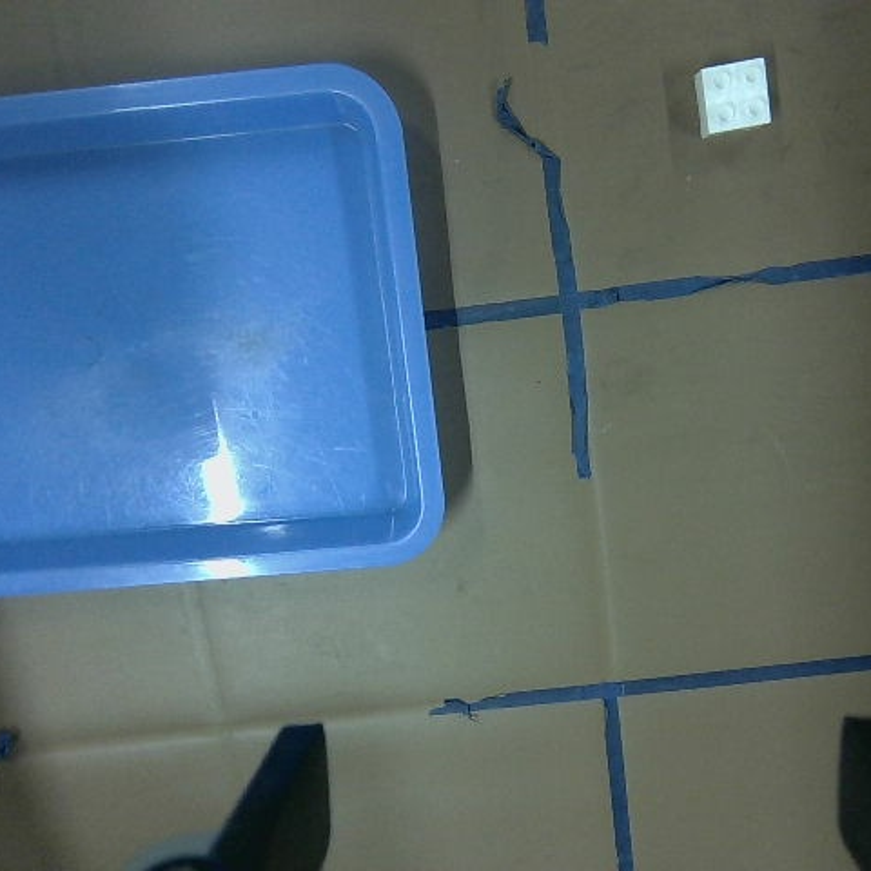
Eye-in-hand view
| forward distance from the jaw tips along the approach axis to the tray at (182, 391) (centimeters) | 32.8 |
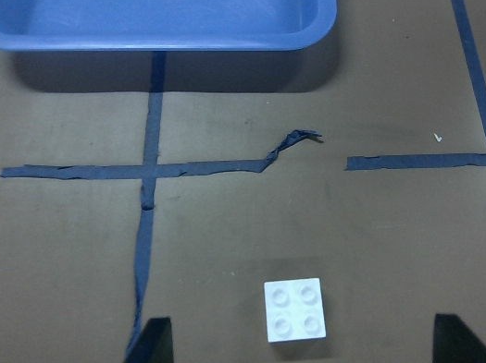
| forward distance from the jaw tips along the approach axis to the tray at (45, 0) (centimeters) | 19.9 |
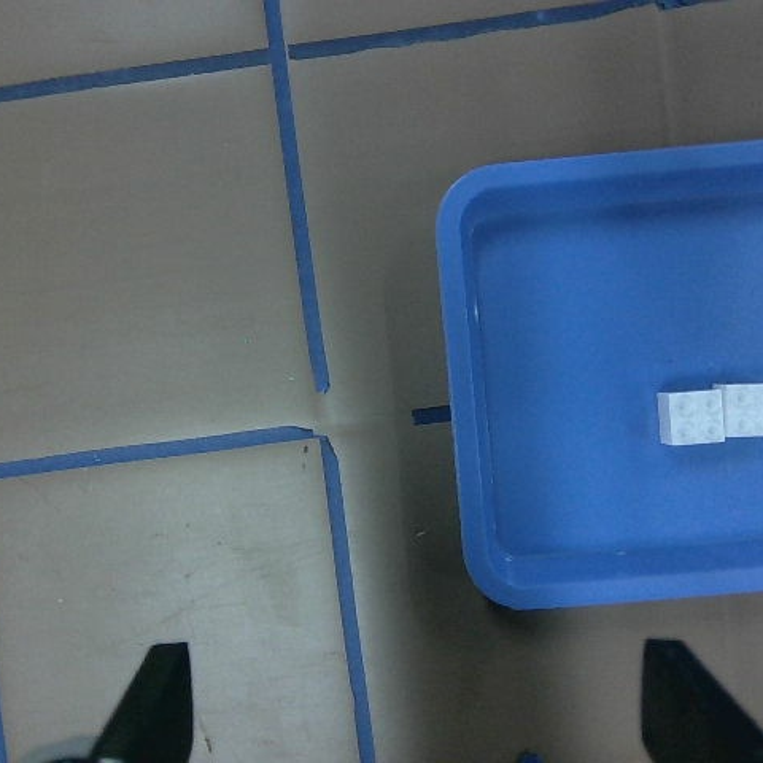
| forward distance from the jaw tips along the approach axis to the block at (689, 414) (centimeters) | 28.6 |
